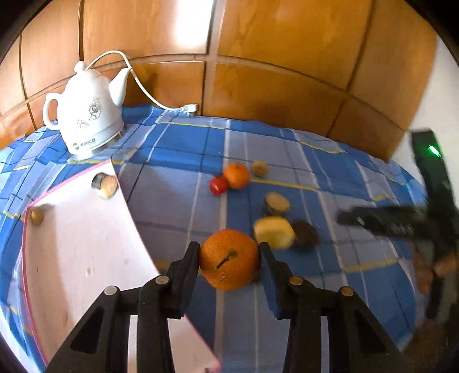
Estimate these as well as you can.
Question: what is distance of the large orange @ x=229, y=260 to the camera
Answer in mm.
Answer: Estimated at 95 mm.

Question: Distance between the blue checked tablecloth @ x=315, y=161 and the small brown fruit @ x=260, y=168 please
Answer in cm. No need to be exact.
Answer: About 17 cm apart.

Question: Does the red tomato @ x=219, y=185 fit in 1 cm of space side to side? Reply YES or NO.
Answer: NO.

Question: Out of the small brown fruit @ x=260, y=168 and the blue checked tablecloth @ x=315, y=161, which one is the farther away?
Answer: The blue checked tablecloth is further away.

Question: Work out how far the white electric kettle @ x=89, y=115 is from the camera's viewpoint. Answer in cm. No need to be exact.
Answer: Maybe 22 cm.

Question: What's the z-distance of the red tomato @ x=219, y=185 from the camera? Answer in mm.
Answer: 242 mm or so.

